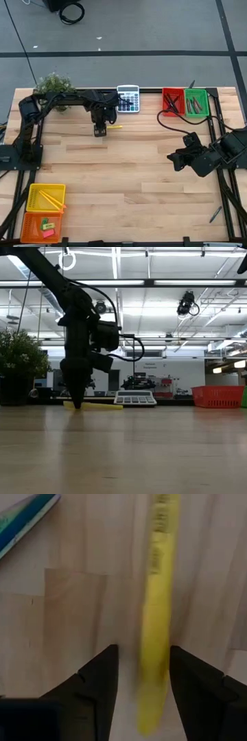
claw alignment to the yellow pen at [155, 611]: 0.2 centimetres right, 2.5 centimetres up
